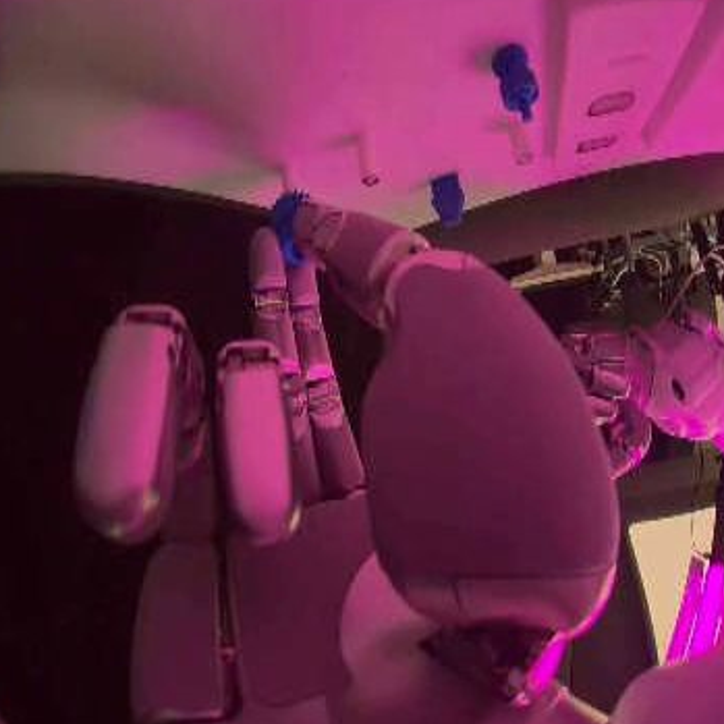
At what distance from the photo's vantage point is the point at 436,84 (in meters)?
0.08

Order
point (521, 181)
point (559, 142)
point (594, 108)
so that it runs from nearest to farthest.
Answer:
point (594, 108) → point (559, 142) → point (521, 181)

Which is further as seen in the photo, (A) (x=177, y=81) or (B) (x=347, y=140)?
(B) (x=347, y=140)

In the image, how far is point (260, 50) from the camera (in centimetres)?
5.7

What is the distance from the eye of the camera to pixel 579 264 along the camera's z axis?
1092mm

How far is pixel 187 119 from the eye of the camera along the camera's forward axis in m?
0.07

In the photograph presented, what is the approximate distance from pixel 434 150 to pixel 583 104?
76 mm

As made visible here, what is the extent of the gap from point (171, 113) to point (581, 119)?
17.0 cm

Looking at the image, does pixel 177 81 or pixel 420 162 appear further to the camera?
pixel 420 162

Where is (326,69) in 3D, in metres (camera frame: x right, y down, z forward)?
(-0.012, -0.074, 0.069)

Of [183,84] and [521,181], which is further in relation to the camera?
[521,181]

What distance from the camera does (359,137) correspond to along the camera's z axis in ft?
0.36

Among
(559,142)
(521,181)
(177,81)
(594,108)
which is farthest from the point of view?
(521,181)

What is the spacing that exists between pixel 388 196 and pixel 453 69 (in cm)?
10.1

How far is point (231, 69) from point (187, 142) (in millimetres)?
36

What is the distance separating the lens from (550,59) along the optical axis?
0.06m

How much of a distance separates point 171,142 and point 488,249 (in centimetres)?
42.7

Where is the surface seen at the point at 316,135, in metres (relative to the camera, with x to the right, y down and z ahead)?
(-0.020, -0.076, 0.102)

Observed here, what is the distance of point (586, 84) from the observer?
0.06 meters

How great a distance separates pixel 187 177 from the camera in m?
0.10

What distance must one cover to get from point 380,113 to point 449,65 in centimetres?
3.2

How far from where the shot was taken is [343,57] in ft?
0.21

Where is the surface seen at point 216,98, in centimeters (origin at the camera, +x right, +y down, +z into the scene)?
(-4.9, -6.8, 6.8)
